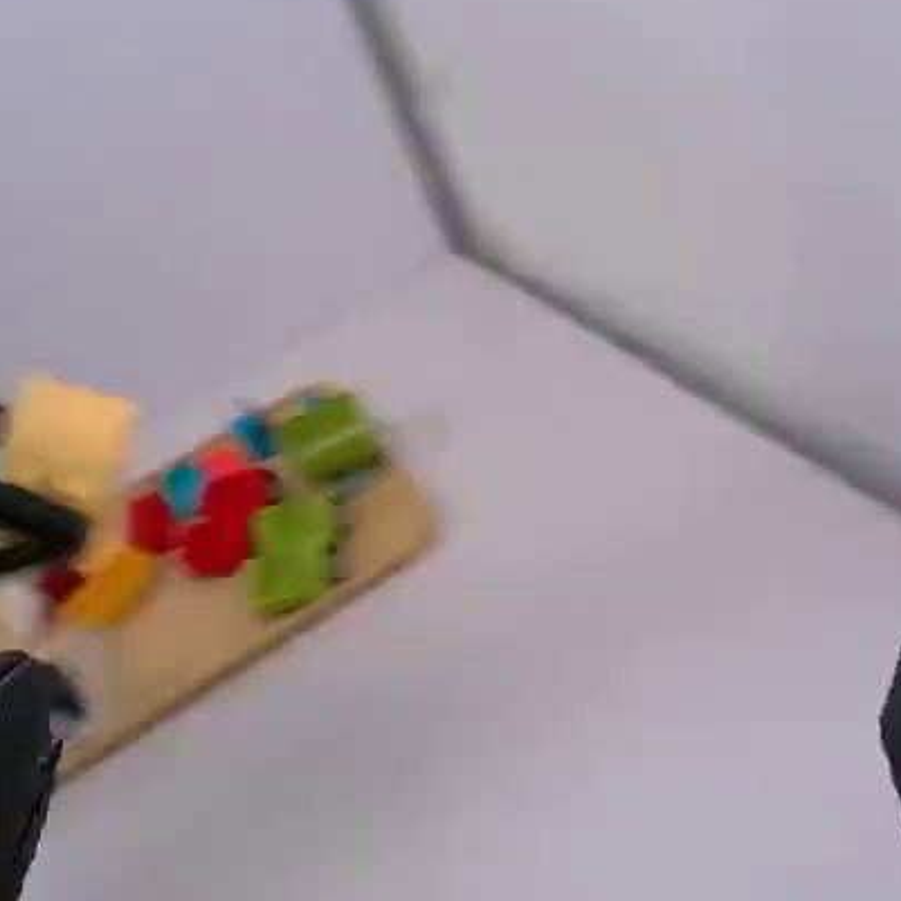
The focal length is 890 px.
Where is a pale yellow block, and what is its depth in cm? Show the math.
Location: (66, 434)
Endpoints: (2, 423), (123, 464)
Size in pixels = sqrt((123 - 2)**2 + (464 - 423)**2) = 128 px
Physical size ~ 3.6 cm
Distance from the camera = focal length * physical size / size in pixels = 890 * 3.6 / 128 = 25.0 cm
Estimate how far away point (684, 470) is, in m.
0.56
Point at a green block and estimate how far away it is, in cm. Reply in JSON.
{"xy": [290, 569], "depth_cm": 56.8}
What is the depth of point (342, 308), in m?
0.92
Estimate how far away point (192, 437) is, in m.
0.82
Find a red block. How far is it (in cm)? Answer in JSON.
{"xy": [151, 520], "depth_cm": 68.5}
